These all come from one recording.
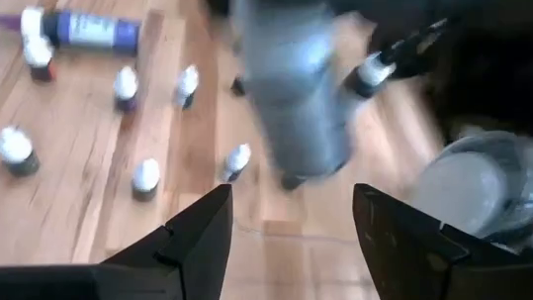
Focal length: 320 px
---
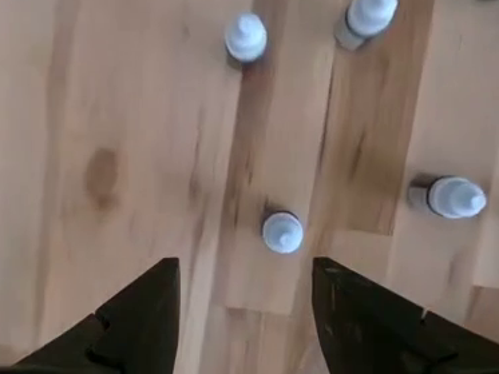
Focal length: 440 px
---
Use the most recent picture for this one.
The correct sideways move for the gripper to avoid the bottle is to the left.
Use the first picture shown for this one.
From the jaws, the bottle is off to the left as seen in the photo.
